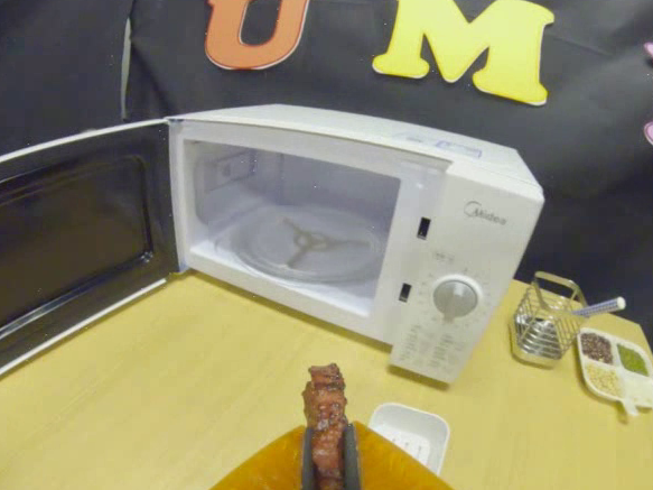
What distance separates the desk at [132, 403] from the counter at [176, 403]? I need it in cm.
Roughly 4.8 centimetres.

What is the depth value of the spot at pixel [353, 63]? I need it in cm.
I'd say 69.0 centimetres.

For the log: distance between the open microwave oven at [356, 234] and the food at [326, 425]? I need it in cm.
My estimate is 46.9 centimetres.

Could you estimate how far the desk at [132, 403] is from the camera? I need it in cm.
Maybe 29.1 centimetres.

